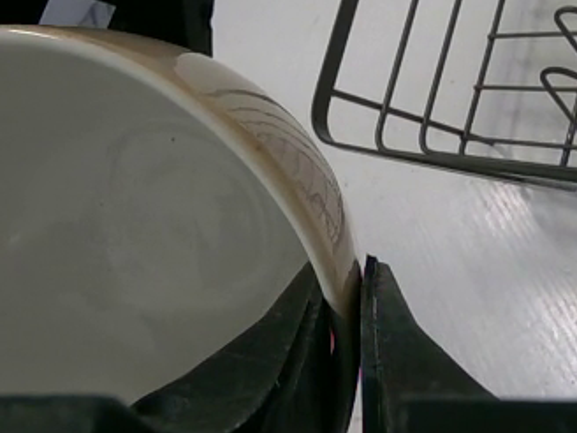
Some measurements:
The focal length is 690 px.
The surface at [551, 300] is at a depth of 33.5 cm.
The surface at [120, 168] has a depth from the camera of 16.9 cm.
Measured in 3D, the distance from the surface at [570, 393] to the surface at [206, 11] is 23.9 cm.
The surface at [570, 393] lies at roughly 31.8 cm from the camera.
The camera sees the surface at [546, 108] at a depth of 35.9 cm.
